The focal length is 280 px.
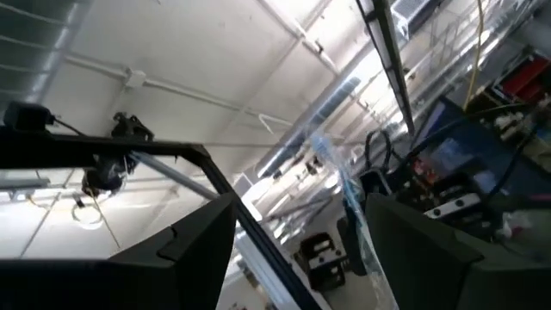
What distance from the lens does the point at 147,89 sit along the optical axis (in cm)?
216.5

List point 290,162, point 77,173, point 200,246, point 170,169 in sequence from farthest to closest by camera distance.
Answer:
point 290,162 > point 77,173 > point 170,169 > point 200,246

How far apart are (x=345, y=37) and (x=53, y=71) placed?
2.96 metres

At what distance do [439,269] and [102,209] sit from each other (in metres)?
3.31

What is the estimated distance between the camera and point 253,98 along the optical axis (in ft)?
10.30

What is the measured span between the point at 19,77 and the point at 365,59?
131.95 inches

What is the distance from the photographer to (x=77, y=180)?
233.9 cm

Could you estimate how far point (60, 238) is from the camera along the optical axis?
2729mm

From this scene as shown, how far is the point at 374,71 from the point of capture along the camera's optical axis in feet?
12.51

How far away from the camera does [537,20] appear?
4.07 metres

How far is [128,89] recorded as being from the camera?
81.07 inches

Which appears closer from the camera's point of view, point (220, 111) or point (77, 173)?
point (77, 173)

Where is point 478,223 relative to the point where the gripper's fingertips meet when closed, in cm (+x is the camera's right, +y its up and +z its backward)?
(16.2, -3.9, -12.7)

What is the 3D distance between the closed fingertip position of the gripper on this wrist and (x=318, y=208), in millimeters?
5103

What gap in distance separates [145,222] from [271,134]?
202.3 centimetres

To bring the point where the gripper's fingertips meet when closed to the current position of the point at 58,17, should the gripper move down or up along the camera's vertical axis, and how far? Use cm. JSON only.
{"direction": "up", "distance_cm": 55.9}

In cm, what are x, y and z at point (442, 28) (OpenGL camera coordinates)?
(233.4, 178.5, -387.9)

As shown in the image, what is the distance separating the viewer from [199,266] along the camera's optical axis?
6.9 centimetres

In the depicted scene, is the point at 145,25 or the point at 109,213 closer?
the point at 145,25

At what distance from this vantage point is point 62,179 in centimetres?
225.9

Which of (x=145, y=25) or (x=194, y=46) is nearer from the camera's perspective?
(x=145, y=25)

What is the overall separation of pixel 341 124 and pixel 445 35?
6.381 ft

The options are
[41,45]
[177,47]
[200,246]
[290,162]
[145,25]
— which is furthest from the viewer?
[290,162]

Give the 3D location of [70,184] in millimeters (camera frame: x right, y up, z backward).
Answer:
(-1734, -240, -2335)

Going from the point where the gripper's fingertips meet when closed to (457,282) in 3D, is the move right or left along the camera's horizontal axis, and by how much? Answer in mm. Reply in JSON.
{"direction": "right", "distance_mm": 29}

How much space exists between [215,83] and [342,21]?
5.149ft

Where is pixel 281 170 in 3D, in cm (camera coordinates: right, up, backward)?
(9.3, -20.3, -411.1)
